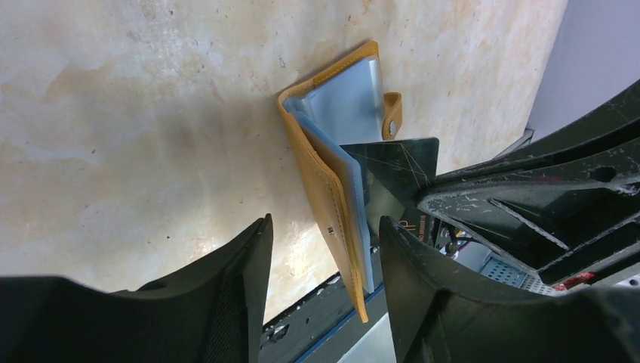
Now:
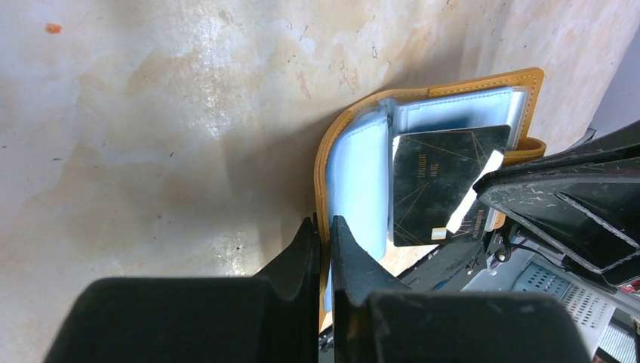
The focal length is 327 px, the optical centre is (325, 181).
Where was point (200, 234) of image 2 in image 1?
[128, 223]
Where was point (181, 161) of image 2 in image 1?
[103, 157]
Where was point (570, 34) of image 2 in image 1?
[484, 44]
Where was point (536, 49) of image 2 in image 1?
[450, 58]
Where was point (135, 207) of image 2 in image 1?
[62, 198]
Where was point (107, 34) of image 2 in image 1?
[24, 51]
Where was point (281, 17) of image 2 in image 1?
[186, 36]
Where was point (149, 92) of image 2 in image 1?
[68, 99]
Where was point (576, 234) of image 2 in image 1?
moved
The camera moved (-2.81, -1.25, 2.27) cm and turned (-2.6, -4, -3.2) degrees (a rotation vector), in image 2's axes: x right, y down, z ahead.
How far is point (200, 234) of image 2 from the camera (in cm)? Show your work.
In image 1: (128, 223)
Lens distortion: small
With the camera's turn undone = (128, 223) rotated by (2.6, 4, 3.2) degrees = (157, 197)
Parallax in x = 157 - 200 = -43 px
Pixels from centre = 157 - 325 = -168 px
Depth = (focal length * move right - pixels from centre * move ahead) / parallax = (327 * (-2.81) - (-168) * 2.27) / (-43) = (-918.87 - (-381.36)) / (-43) = -537.51 / (-43) = 12.5 cm
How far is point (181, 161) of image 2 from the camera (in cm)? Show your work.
In image 1: (103, 157)
Lens distortion: small
With the camera's turn undone = (103, 157) rotated by (2.6, 4, 3.2) degrees = (136, 132)
Parallax in x = 136 - 181 = -45 px
Pixels from centre = 136 - 325 = -189 px
Depth = (focal length * move right - pixels from centre * move ahead) / parallax = (327 * (-2.81) - (-189) * 2.27) / (-45) = (-918.87 - (-429.03)) / (-45) = -489.84 / (-45) = 10.9 cm
